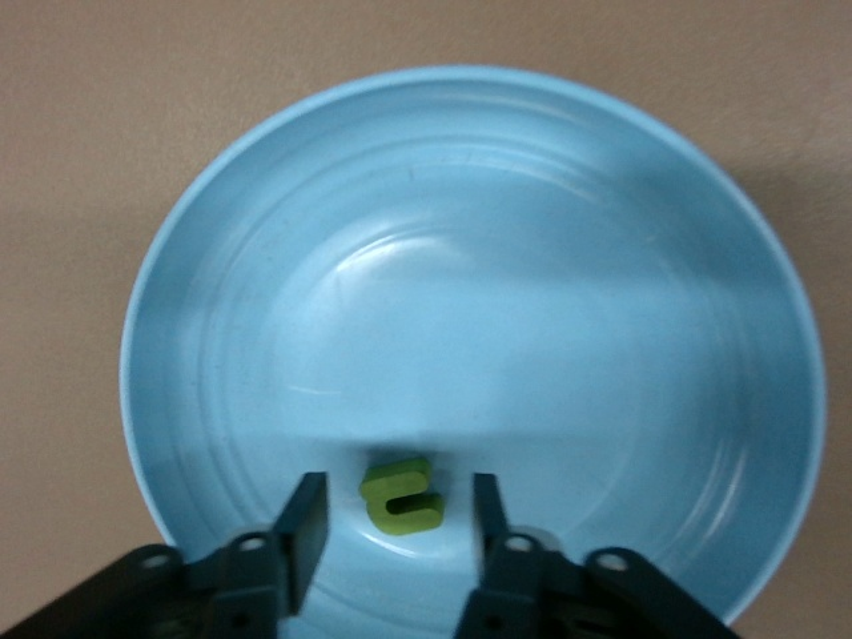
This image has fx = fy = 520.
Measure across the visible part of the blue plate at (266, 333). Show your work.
Actual size ≈ 19.0 cm
Opposite edges: (120, 370), (817, 334)
Size in pixels = √((817 − 120)² + (370 − 334)²) = 698 px
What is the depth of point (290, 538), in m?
0.123
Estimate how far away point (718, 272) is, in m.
0.138
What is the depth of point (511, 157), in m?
0.142
